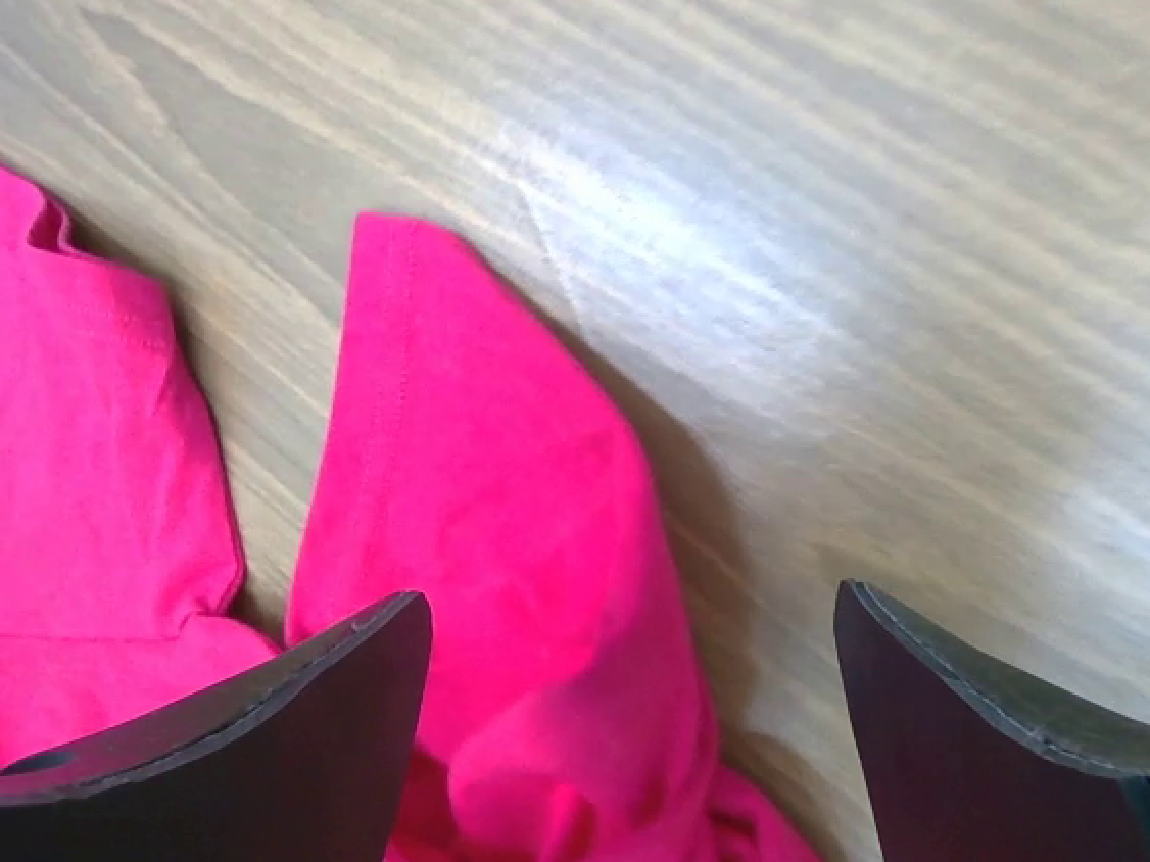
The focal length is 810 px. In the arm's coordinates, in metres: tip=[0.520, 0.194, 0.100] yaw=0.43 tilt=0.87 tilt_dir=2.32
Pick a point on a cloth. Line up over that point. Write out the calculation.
Cloth: pixel (579, 842)
Going straight down, the gripper lands at: (725, 555)
Gap right in the picture ≈ -0.029 m
Gap up in the picture ≈ -0.067 m
Picture right, in the arm's axes = (cos(yaw), sin(yaw)) = (cos(0.43), sin(0.43)) = (0.909, 0.417)
Picture up, in the arm's axes = (-sin(yaw), cos(yaw)) = (-0.417, 0.909)
Move = gap right · picture right + gap up · picture up = -0.029 · (0.909, 0.417) + (-0.067) · (-0.417, 0.909) = (0.002, -0.073) m
Target = tip + move = (0.520, 0.194) + (0.002, -0.073) = (0.522, 0.121) m
Distance to move = √(0.002² + (-0.073)²) = 0.073 m
Lined up to begin with (within 0.02 m)? 0.073 ≥ 0.02, so no
